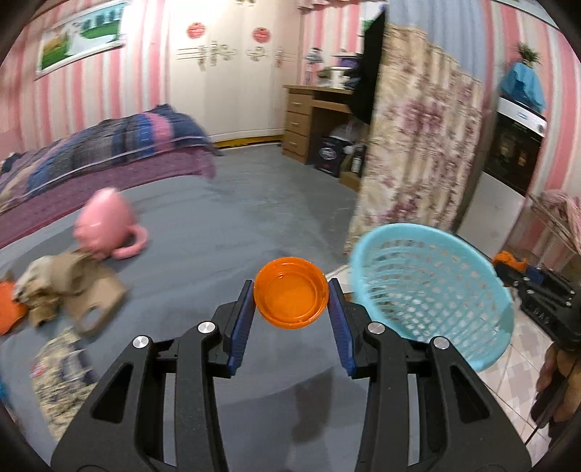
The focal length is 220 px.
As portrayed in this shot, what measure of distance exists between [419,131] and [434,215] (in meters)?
0.562

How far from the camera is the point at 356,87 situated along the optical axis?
1.200m

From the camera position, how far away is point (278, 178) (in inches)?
67.71

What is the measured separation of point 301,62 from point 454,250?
113.83 inches

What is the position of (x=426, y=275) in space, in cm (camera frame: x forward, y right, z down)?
(34.1, 24.3, 7.9)

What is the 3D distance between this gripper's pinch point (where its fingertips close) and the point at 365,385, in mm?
102

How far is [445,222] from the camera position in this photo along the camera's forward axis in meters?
1.029

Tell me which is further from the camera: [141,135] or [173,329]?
[141,135]

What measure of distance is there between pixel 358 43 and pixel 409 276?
91.13 inches

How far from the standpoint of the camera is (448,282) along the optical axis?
312 millimetres

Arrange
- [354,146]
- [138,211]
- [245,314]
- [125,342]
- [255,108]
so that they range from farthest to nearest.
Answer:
[255,108] → [354,146] → [138,211] → [125,342] → [245,314]

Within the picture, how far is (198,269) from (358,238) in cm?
71.1

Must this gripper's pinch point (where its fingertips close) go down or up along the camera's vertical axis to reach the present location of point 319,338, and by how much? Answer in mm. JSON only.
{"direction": "down", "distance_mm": 55}

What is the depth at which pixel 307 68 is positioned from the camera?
2011mm

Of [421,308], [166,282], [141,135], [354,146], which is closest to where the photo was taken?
[166,282]

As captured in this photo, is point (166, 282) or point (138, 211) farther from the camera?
point (138, 211)

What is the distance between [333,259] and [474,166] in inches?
43.09

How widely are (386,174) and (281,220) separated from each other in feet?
2.239

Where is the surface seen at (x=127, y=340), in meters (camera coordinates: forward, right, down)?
(0.141, -0.143, 0.096)

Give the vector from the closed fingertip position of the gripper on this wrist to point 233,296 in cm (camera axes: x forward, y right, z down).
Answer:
(6.7, -5.2, 2.6)

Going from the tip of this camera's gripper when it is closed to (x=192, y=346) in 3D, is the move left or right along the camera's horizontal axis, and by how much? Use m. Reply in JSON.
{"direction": "left", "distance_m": 0.033}

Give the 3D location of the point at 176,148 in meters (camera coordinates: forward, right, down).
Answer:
(0.856, -0.505, -0.365)

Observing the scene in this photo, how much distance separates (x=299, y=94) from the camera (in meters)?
1.755

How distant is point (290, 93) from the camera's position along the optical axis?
183.9 cm

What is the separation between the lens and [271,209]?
132.3 cm

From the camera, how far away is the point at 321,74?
1860mm
